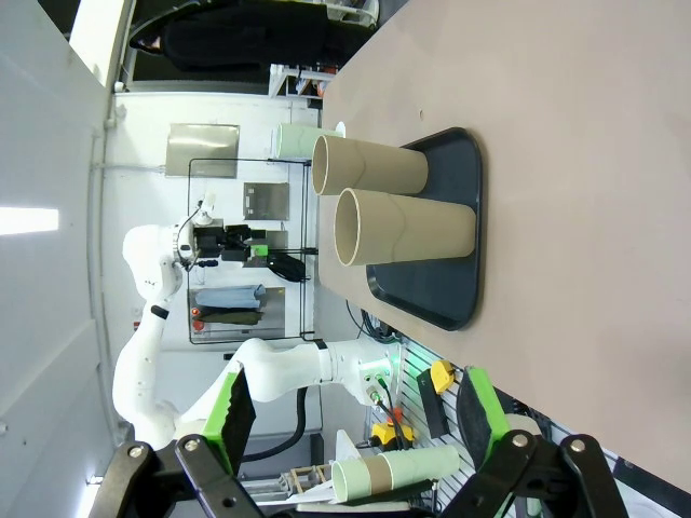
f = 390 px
Hey, how wide's the tan cup at [380, 227]?
A) 3.9 cm
B) 7.2 cm
B) 7.2 cm
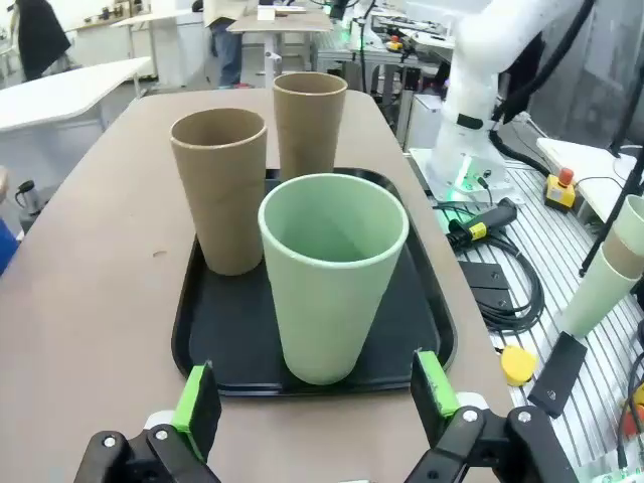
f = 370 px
Hey, how wide's the mint green cup?
A) 3.6 cm
B) 7.4 cm
B) 7.4 cm
